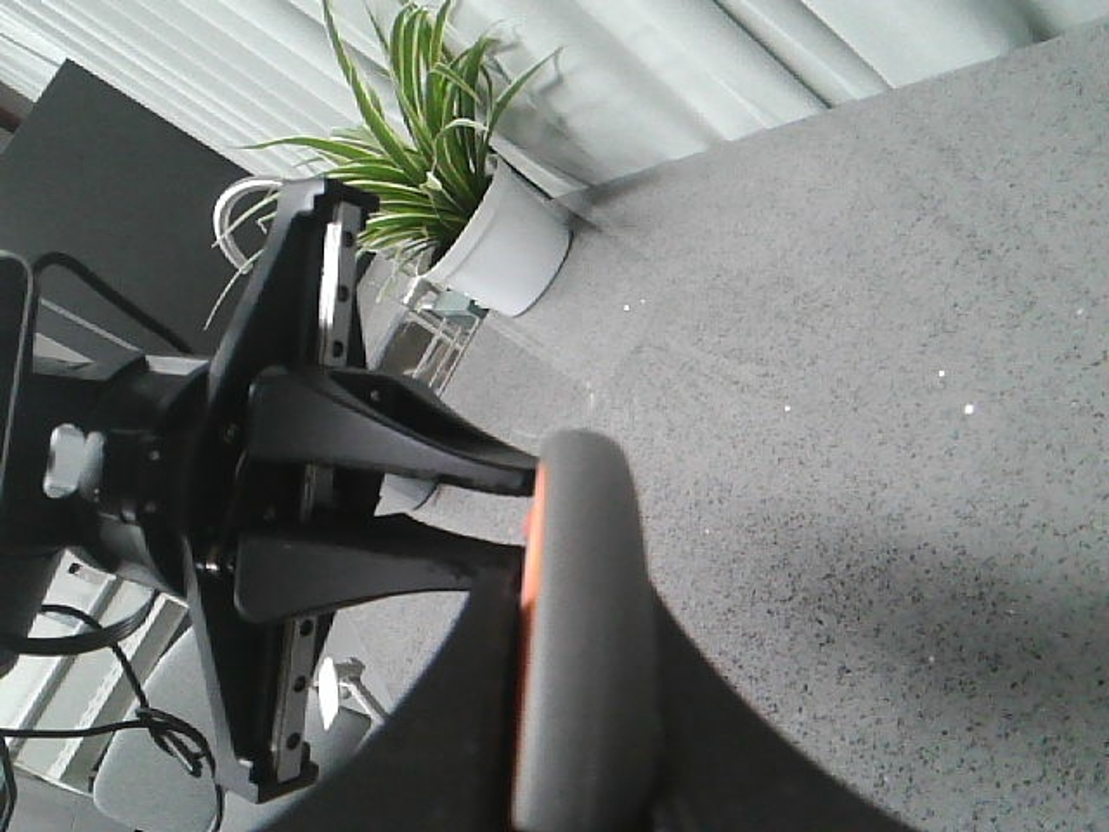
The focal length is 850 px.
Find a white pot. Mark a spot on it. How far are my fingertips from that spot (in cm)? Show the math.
Where the fingertips would meet: pixel (566, 628), depth: about 11.7 cm
White pot: pixel (494, 243), depth: about 99.1 cm
Forward = object depth - fingertip depth = 99.1 - 11.7 = 87.4 cm
Right of the fingertips: about -7.9 cm
Down from the fingertips: about -21.2 cm
Distance = sqrt(forward^2 + right^2 + down^2) = sqrt(87.4^2 + (-7.9)^2 + (-21.2)^2) = 90.3 cm
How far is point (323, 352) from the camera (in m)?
0.23
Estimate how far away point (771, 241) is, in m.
0.68
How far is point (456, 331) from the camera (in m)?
1.32
